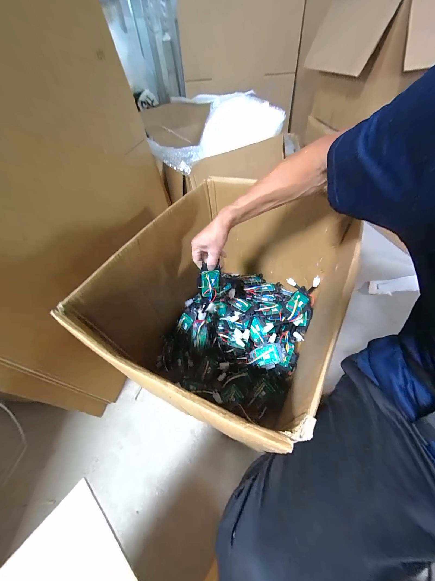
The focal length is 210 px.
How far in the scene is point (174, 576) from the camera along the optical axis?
0.46m

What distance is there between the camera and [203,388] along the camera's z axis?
64.4cm

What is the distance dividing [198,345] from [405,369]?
503 mm

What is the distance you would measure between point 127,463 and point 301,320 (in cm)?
68.4

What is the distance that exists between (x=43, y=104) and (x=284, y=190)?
0.82 meters

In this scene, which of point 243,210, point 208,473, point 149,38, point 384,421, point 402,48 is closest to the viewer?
point 384,421

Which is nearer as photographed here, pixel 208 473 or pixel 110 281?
pixel 110 281

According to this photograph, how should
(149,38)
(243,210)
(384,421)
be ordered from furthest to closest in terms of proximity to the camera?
1. (149,38)
2. (243,210)
3. (384,421)

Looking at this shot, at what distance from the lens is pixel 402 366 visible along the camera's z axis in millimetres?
343

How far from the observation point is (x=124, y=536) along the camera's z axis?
1.610 feet

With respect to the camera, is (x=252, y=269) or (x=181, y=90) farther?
(x=181, y=90)

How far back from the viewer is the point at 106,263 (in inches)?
17.46

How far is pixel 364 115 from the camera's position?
97.2cm

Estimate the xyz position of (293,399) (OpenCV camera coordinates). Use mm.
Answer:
(222, 320, 610)

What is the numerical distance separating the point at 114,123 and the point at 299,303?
0.95 meters

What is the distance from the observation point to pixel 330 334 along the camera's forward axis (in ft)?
1.98

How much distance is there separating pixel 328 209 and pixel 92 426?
3.031 ft

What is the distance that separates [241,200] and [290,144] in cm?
149.5

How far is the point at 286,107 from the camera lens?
1984 millimetres

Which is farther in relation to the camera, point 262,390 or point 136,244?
point 262,390

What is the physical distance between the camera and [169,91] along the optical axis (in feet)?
6.58

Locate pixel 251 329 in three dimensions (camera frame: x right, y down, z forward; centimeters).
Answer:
(11.8, 13.6, 72.9)

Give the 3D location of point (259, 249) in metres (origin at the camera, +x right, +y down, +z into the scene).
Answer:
(0.161, -0.155, 0.792)
